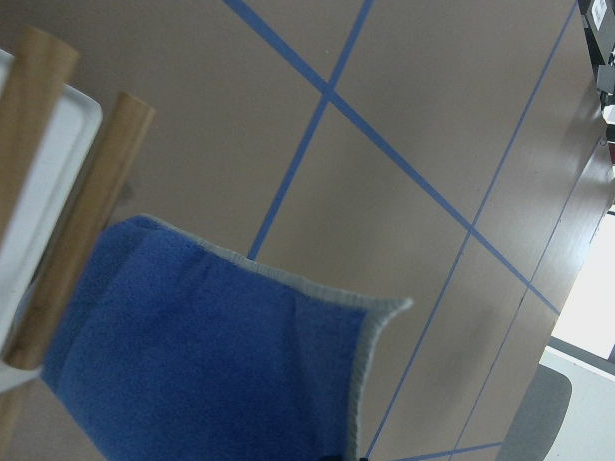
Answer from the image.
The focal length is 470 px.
Input: How far into the scene is the towel at (211, 362), counting from the camera? Roughly is fine.
Output: about 19 centimeters
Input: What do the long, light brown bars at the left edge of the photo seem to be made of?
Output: They seem to be made of wood.
Input: Pixel (122, 228) is how far from the towel at (211, 362)? Roughly is fine.
Output: about 11 centimeters
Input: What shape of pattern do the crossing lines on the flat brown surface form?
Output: They form a grid of four-sided cells.
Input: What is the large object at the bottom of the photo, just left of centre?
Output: It is a blue cloth, like a towel.
Input: How far does pixel (50, 184) lie from the point of view of this shot? Roughly is fine.
Output: about 27 centimeters
Input: Pixel (308, 127) — depth? Roughly is fine.
Output: about 41 centimeters
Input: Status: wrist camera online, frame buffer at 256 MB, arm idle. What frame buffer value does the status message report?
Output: The frame buffer is reported at 256 MB.
